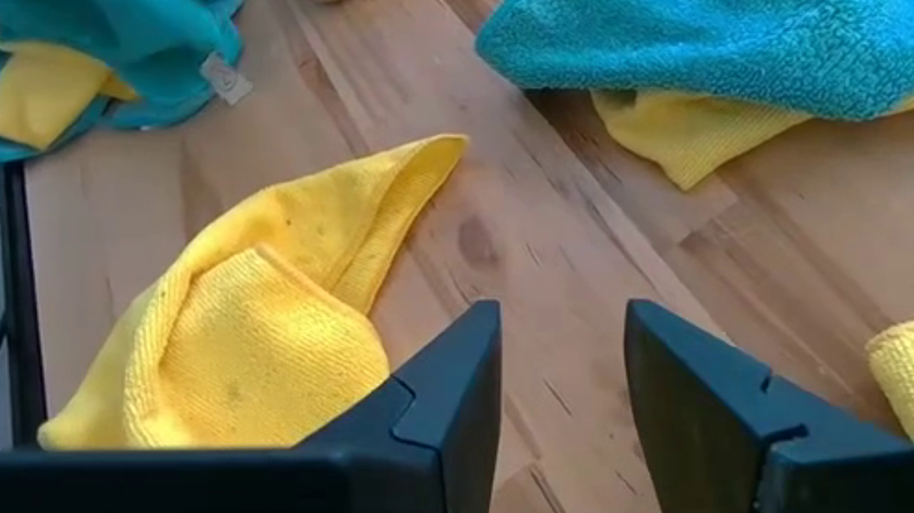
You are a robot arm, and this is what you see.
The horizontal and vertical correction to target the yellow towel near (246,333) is 12.7 cm to the left and 8.0 cm down.
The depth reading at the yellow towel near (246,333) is 25.8 cm.
